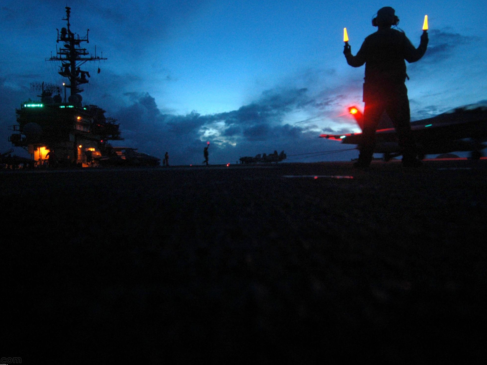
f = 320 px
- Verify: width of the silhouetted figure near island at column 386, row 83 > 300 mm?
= Yes
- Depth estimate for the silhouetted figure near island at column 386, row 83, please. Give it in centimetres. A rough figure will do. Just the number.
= 351
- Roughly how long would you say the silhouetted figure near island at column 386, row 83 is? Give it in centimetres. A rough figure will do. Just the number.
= 178
